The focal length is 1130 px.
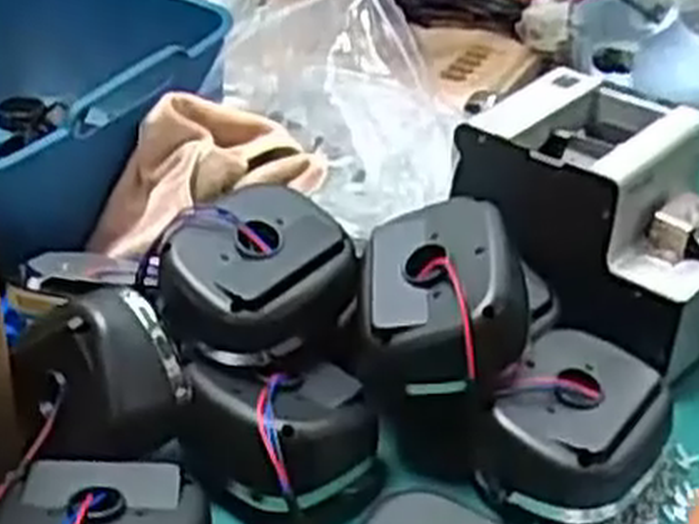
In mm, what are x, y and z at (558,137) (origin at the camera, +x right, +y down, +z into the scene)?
(141, -85, 784)

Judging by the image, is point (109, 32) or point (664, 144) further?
point (109, 32)

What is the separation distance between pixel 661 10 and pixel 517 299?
63.1 cm

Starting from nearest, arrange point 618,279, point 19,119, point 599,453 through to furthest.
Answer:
point 599,453, point 618,279, point 19,119

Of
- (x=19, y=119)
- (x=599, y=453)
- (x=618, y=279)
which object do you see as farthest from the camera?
(x=19, y=119)

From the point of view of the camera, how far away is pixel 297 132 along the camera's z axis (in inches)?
33.52

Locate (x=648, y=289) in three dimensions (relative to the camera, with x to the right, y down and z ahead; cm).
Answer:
(18.8, 1.8, 73.4)

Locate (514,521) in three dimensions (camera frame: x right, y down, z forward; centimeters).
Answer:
(9.5, 15.0, 66.0)

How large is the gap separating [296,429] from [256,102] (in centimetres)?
46.5

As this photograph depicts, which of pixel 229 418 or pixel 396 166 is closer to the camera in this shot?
pixel 229 418

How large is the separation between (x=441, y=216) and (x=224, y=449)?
0.19 m

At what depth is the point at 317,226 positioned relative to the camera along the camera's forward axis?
2.273 ft

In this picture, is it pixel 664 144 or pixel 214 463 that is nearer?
pixel 214 463

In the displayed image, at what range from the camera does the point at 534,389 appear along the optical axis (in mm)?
654

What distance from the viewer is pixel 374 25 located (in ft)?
2.69

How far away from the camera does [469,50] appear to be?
3.521 feet

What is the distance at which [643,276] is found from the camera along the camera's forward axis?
739 millimetres

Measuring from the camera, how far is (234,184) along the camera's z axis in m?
0.80

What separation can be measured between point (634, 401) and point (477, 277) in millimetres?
117

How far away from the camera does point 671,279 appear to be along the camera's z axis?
73.9 cm

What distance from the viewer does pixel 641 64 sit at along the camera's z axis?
1073 millimetres

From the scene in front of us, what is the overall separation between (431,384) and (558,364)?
81 mm

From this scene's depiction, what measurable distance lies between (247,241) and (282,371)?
81mm
